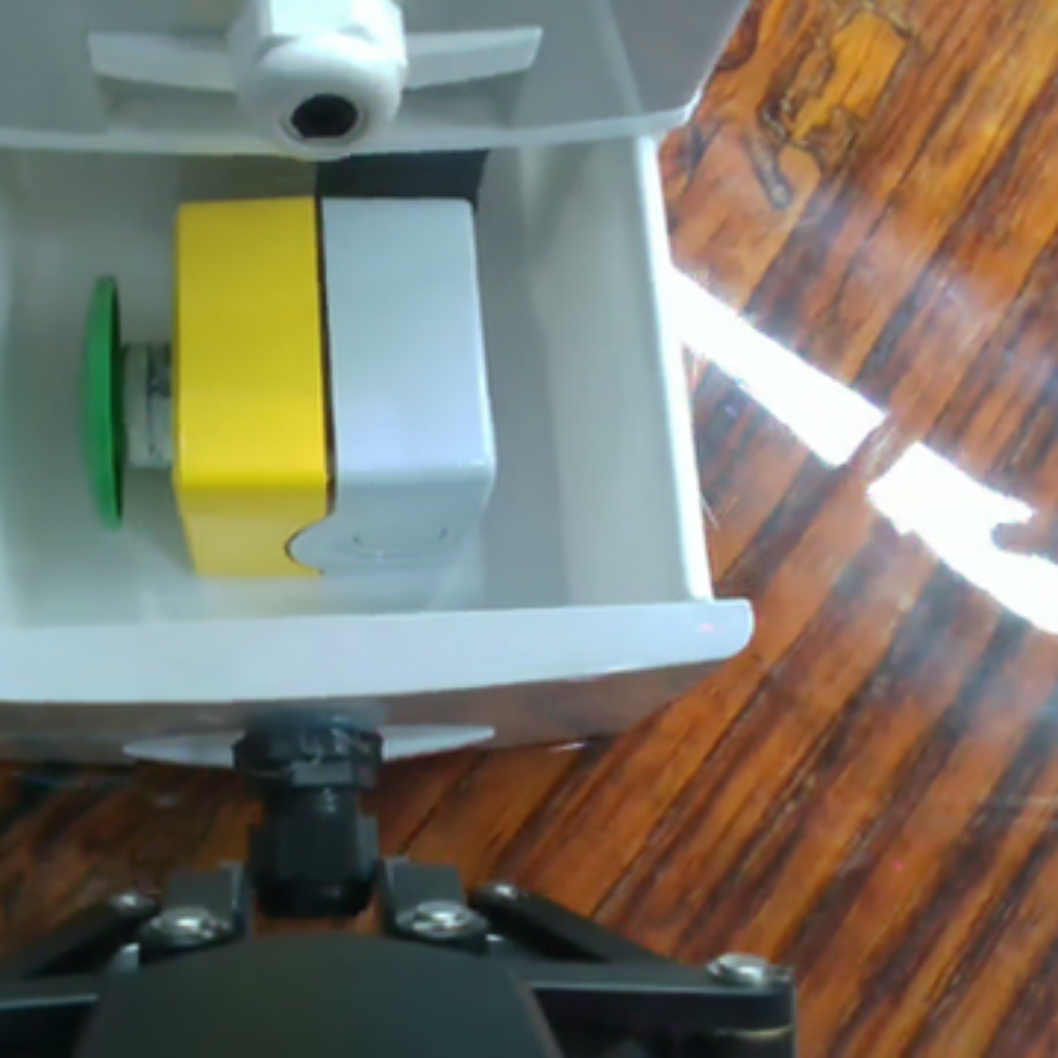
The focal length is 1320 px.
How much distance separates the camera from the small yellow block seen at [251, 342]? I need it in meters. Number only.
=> 0.271
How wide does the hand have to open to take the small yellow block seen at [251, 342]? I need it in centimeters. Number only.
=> 3.0
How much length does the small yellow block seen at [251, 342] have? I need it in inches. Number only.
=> 3.3
